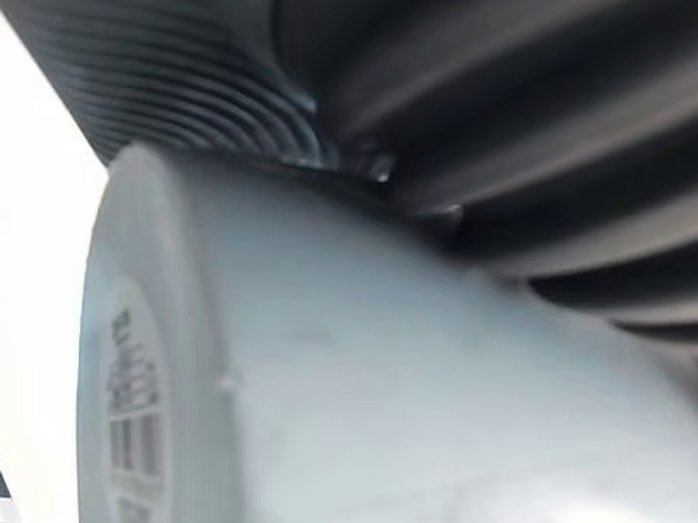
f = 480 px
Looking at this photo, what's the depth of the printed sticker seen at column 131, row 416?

2.6 inches

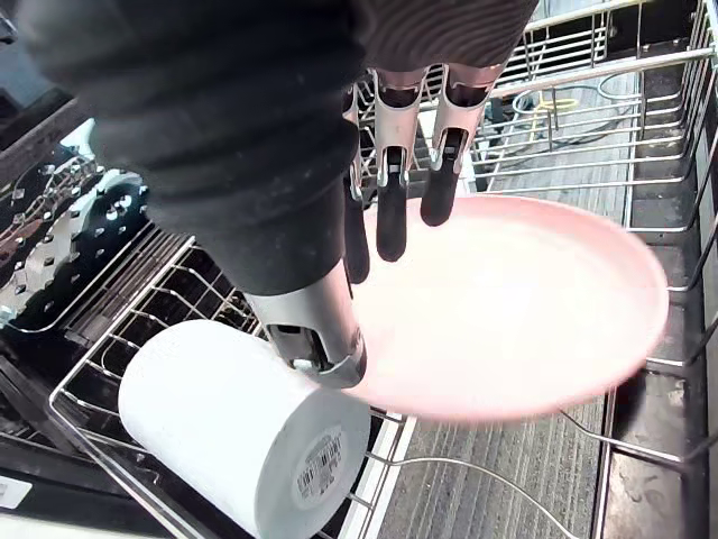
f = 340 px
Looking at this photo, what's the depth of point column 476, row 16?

2.7 inches

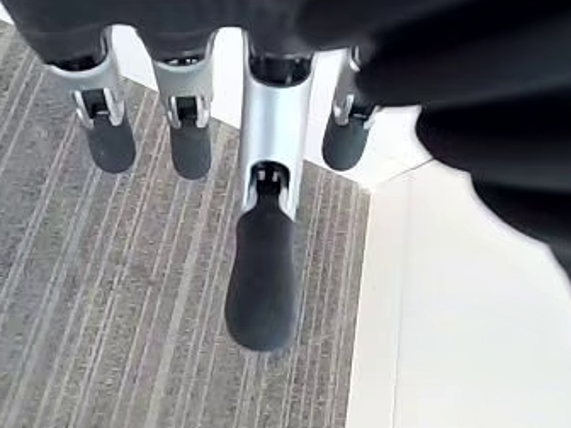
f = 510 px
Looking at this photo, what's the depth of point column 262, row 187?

4.7 inches

